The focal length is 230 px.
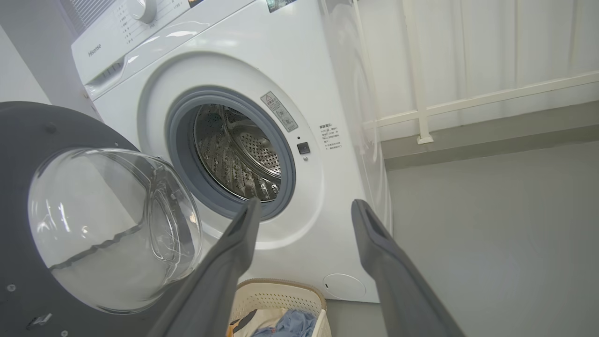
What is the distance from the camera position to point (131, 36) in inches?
17.14

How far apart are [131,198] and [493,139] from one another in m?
1.308

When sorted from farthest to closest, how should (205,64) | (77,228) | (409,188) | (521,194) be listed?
(409,188) → (521,194) → (205,64) → (77,228)

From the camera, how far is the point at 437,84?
3.537 ft

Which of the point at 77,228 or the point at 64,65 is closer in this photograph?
the point at 77,228

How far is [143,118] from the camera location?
1.804 ft

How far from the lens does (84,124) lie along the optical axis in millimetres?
364

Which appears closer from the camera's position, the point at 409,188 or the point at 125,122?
the point at 125,122

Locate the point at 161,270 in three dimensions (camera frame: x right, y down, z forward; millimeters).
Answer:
(-234, 149, 395)

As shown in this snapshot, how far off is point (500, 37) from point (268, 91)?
3.609 ft

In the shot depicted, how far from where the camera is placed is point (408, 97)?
113.6 cm

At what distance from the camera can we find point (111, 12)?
0.427 metres

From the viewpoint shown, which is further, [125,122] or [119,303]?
[125,122]

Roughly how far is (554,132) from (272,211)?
1180 mm

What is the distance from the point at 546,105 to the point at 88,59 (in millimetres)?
1707

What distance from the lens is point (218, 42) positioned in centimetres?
38.4

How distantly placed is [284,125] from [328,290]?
45.6 centimetres

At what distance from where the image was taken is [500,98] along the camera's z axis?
1002 mm

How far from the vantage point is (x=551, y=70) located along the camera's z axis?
2.912 feet

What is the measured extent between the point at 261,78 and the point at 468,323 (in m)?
0.669

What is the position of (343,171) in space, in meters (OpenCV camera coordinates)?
(0.085, -0.024, 0.425)

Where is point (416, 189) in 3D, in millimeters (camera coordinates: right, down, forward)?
(517, 22, 997)

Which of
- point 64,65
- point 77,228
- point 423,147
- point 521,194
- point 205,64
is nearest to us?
point 77,228
